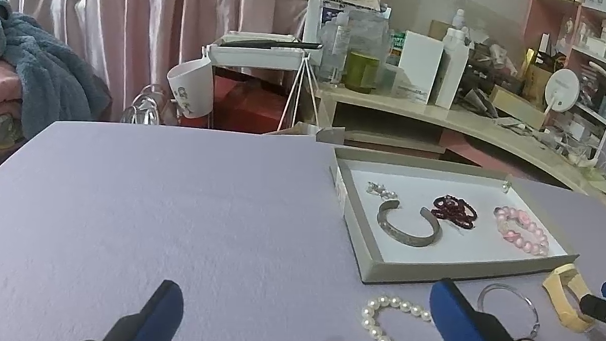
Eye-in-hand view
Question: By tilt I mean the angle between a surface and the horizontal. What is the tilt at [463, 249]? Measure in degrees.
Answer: 1

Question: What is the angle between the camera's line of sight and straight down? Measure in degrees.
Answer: 60

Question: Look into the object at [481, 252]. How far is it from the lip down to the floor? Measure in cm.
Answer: 2.5

